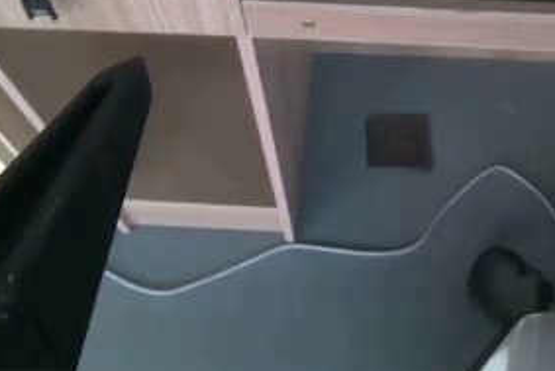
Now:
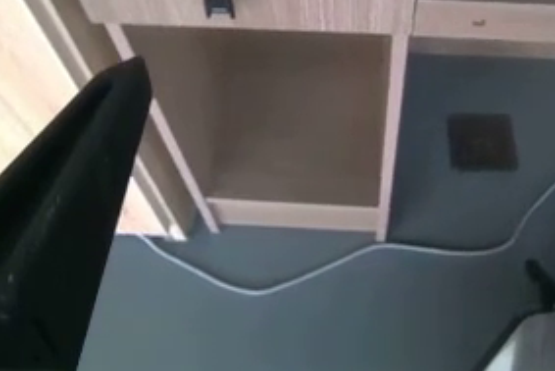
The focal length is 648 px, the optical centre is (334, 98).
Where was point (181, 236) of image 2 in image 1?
hidden
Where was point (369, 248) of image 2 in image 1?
[278, 248]
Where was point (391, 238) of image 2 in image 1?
[300, 238]
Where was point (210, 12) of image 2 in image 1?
[32, 14]
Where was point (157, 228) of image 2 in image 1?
hidden
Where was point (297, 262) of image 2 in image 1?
[204, 262]
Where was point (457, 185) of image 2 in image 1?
[370, 185]
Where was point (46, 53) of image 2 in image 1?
out of view
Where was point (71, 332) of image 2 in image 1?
on the gripper
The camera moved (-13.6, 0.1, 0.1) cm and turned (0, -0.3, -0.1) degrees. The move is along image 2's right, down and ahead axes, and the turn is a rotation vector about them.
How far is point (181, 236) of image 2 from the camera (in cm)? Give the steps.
Same point in image 1: hidden, so can't triangulate
Depth by eye: about 96.2 cm
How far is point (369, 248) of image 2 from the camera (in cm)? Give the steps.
Same point in image 1: (278, 248)
Lens distortion: small
With the camera's turn undone = (278, 248) rotated by (0, 0.3, 0.1) degrees = (281, 248)
Shift in x = 281 - 369 = -88 px
Pixels from centre = 281 - 334 = -53 px
Depth = (focal length * move right - pixels from centre * move ahead) / shift = (648 * (-13.6) - (-53) * 0.1) / (-88) = (-8812.8 - (-5.3)) / (-88) = -8807.5 / (-88) = 100.1 cm
